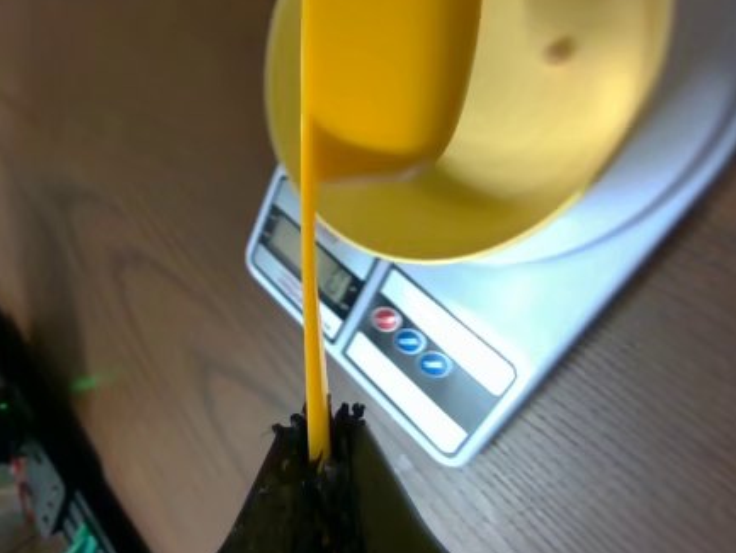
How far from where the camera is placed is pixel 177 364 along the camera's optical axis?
1.172 feet

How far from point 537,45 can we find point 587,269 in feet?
0.25

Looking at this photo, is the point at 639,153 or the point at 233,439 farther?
the point at 233,439

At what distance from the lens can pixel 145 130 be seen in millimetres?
357

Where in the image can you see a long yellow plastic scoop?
[311, 256]

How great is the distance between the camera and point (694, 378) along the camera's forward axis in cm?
20.3

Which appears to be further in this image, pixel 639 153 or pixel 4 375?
pixel 4 375

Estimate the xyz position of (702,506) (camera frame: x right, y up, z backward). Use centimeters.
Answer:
(11.5, -8.0, -20.5)

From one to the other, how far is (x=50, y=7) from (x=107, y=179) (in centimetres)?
16.1

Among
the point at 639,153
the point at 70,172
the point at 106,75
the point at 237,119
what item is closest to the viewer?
the point at 639,153

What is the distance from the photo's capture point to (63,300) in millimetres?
433

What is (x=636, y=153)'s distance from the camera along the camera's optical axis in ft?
0.56

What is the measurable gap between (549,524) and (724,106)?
0.546 ft

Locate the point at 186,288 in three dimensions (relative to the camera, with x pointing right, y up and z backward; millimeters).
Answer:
(-118, -8, -347)

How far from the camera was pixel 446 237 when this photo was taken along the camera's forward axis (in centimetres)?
17.5

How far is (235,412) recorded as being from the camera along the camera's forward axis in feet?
1.08

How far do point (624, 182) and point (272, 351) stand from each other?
0.659 ft

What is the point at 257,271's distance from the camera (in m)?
0.29
